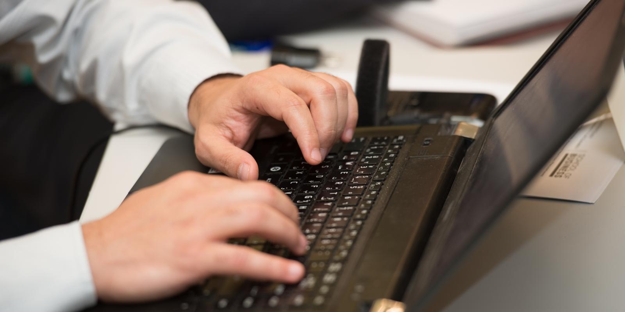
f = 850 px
[request] Which sits in front relative to the camera, the spot at pixel <132, 239> or the black cable?
[reply] the spot at pixel <132, 239>
[request] Any idea how far the black cable at <91, 152> is from the spot at pixel <132, 239>?
[reply] 19.9 cm
[request] Taking depth into account, what's the distance between the spot at pixel <418, 36> and the spot at pixel <298, 25>?
[reply] 10.7 cm
[request] The spot at pixel <298, 25> — depth?
[reply] 75.3 cm
[request] Find the depth of the spot at pixel <456, 14>.
[reply] 70.3 cm
[request] Tell me the distance between the camera and the spot at pixel <418, 36>.
[reply] 74.1 cm
